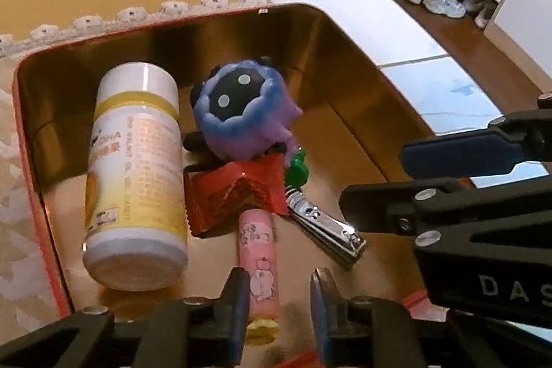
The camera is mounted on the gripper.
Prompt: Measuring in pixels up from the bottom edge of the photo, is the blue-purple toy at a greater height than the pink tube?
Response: yes

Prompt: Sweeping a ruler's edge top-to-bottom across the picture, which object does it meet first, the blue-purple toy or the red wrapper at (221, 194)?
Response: the blue-purple toy

